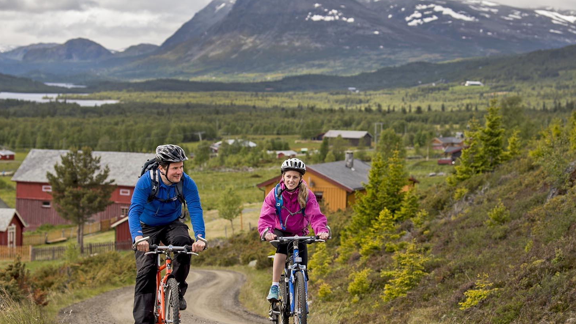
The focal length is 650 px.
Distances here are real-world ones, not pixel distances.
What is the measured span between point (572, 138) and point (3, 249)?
45.9m

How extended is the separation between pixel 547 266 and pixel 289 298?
7363mm

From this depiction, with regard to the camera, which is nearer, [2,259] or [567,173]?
[567,173]

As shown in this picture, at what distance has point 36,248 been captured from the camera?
50.9m

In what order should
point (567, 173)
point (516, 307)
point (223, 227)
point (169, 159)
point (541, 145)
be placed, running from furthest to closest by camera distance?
point (223, 227) > point (541, 145) > point (567, 173) > point (516, 307) > point (169, 159)

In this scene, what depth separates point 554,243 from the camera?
583 inches

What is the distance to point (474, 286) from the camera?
15.4 m

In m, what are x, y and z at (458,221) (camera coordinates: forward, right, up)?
(23.08, 6.04, -2.11)

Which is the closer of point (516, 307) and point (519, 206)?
point (516, 307)

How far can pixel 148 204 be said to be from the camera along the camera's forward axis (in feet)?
27.2

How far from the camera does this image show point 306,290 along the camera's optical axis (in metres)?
8.77

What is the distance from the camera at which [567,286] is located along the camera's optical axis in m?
12.6

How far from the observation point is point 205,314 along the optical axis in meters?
17.2

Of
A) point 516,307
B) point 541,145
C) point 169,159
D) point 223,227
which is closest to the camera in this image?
point 169,159

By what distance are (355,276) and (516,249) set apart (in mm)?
5439

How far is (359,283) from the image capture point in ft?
63.4

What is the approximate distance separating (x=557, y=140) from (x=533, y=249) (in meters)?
9.48

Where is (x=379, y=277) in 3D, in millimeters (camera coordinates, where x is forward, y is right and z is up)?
(19656, 2757, -3491)

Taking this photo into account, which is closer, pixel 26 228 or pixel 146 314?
pixel 146 314

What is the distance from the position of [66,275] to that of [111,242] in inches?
1179

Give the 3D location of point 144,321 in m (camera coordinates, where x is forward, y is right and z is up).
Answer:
(8.60, -1.89, -2.11)

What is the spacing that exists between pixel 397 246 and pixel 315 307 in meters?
3.89

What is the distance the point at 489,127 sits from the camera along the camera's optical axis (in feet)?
104
